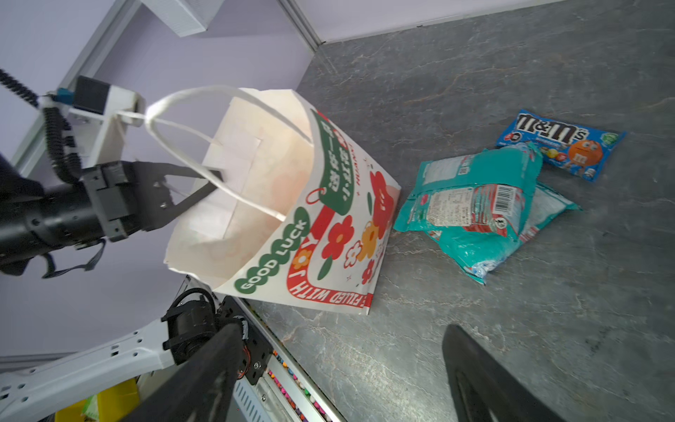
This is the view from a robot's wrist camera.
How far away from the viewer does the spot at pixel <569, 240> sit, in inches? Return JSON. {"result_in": 11}
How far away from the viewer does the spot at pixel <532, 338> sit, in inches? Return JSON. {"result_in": 11}
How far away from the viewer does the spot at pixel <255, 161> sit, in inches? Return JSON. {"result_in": 12}
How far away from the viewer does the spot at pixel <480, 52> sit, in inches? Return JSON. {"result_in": 17}
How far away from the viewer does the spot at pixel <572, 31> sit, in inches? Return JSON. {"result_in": 14}
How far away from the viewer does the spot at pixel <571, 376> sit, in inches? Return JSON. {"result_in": 10}
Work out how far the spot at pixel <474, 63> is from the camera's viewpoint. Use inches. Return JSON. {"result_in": 17}
